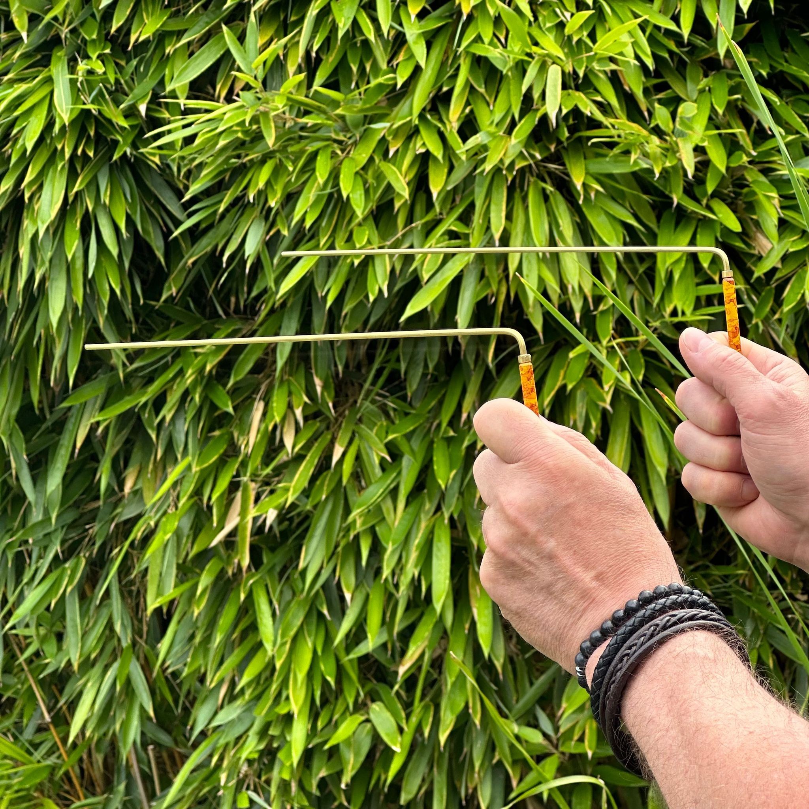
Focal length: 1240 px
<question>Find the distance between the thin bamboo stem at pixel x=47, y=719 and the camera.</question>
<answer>approx. 46.3 in</answer>
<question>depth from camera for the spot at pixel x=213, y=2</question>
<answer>approx. 42.8 in</answer>
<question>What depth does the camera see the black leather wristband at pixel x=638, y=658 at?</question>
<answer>approx. 21.9 in</answer>
